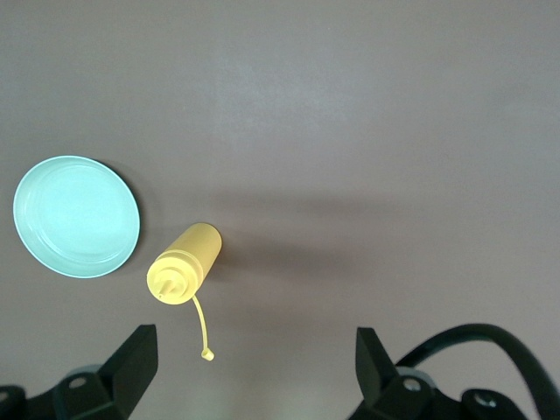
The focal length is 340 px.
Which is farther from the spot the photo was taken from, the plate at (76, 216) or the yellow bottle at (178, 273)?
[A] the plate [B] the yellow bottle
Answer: A
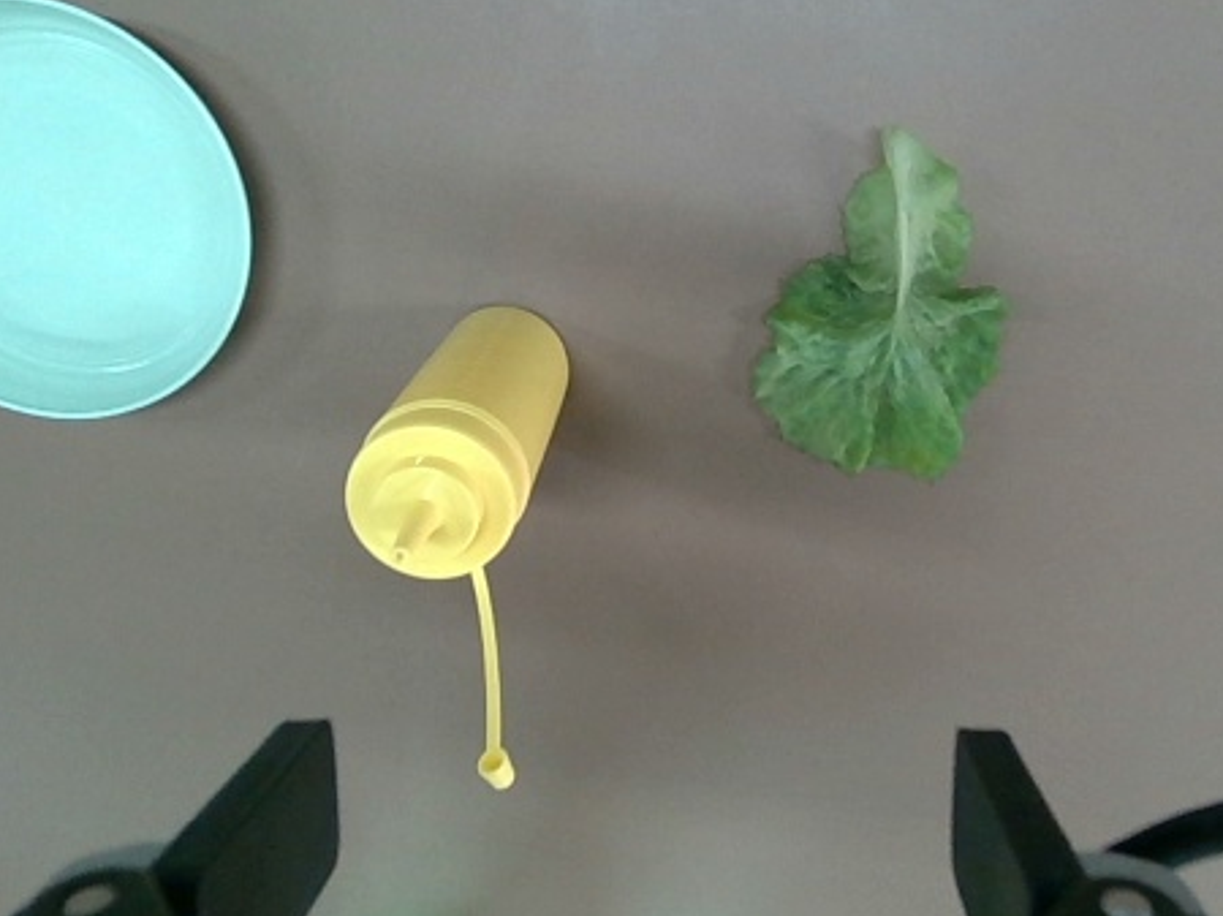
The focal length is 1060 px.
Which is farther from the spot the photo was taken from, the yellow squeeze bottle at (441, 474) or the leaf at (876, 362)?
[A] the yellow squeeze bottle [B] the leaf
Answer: B
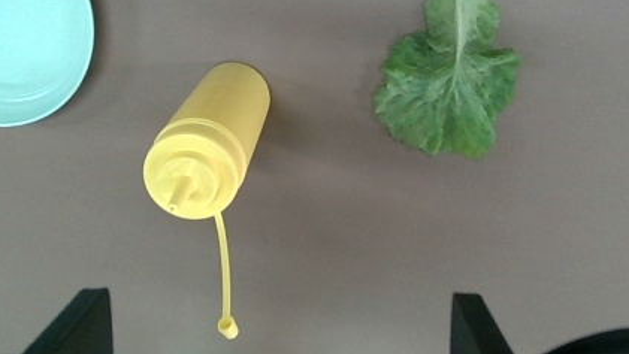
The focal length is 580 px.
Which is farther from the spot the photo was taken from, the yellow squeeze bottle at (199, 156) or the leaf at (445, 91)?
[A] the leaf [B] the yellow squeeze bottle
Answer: A
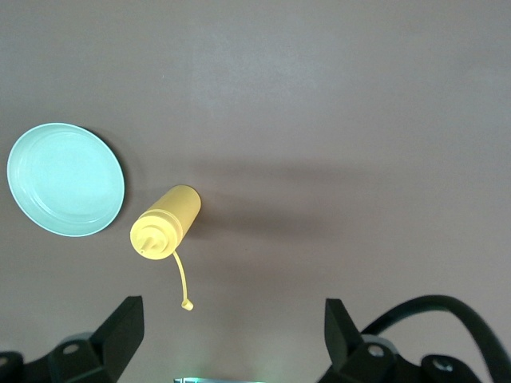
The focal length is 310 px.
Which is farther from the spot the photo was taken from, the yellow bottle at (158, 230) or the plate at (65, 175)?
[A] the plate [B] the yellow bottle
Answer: A
